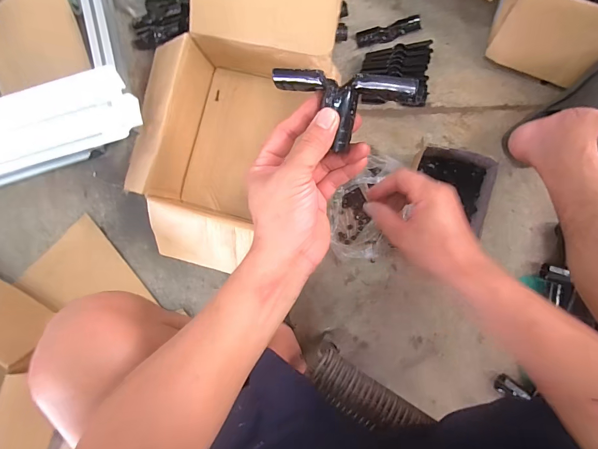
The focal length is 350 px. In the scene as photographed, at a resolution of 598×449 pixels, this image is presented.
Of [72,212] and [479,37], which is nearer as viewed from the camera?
[479,37]

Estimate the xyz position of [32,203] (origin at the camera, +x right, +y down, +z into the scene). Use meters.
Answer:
(-0.627, -0.049, 0.823)

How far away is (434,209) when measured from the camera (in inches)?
13.88

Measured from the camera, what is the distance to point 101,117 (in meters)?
0.597

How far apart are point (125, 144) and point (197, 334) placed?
665 millimetres

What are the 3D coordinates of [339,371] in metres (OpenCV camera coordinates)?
(0.060, 0.216, 0.517)

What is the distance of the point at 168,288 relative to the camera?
0.776m

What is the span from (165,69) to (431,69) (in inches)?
20.87

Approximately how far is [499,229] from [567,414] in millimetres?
428

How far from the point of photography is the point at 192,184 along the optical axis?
2.521ft

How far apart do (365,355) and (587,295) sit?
386 millimetres

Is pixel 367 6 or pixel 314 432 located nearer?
pixel 314 432

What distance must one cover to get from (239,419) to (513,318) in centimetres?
29.8

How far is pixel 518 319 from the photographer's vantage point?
325mm

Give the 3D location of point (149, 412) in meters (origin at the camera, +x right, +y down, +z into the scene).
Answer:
(-0.110, 0.138, 0.258)

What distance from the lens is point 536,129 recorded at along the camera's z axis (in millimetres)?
609

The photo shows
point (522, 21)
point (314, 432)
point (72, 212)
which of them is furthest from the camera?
point (72, 212)

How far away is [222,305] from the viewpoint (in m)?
0.276

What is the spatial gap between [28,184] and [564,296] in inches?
44.68

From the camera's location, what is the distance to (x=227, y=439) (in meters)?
0.361

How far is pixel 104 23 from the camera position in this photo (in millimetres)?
652

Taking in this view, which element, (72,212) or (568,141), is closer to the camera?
(568,141)

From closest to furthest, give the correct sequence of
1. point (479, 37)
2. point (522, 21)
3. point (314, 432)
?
point (314, 432) → point (522, 21) → point (479, 37)
